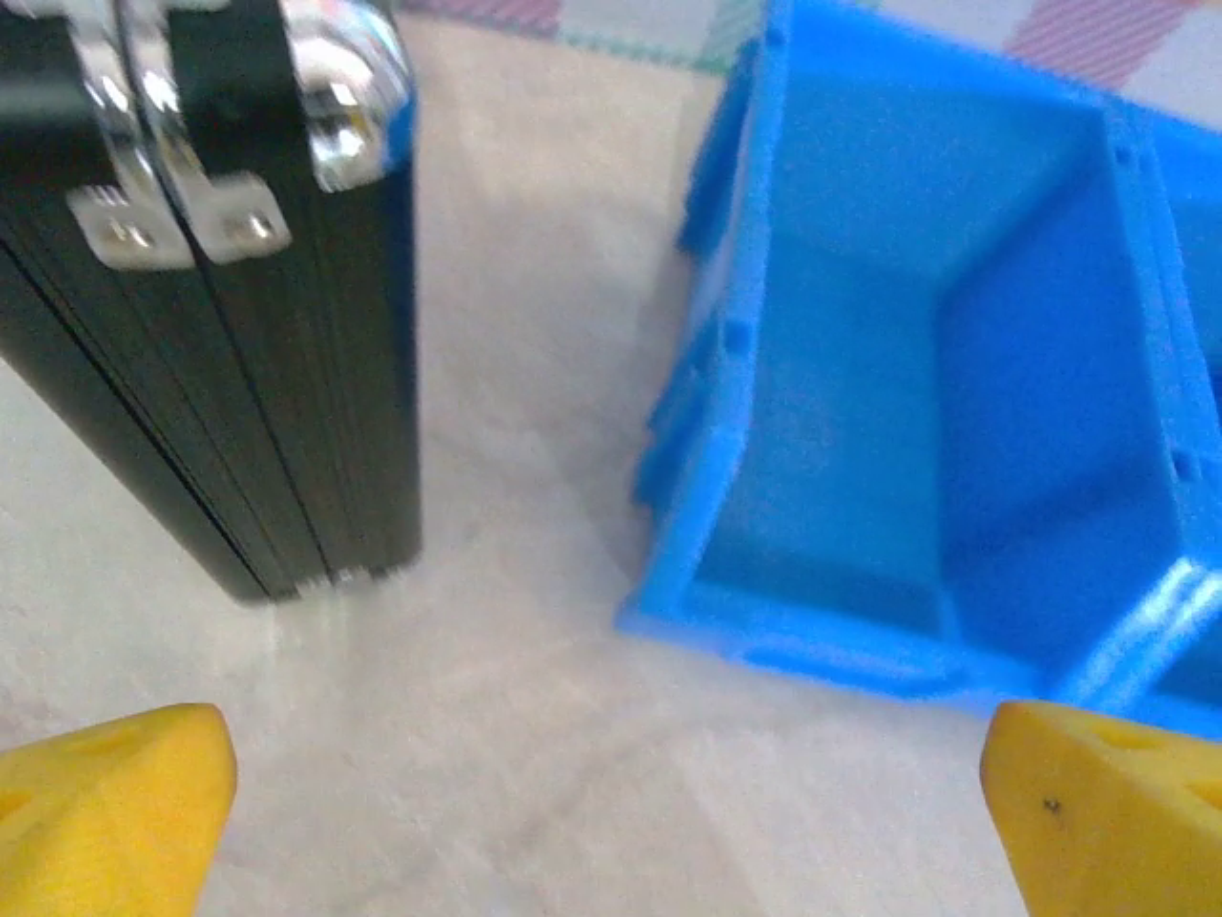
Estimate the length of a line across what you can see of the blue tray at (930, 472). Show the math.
True span ≈ 24.6 cm
Edge pixels: (906, 697), (1020, 65)
Span in pixels = √((1020 − 906)² + (697 − 65)²) = 642 px
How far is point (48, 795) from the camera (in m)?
0.07
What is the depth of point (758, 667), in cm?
28.6
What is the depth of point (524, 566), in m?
0.28
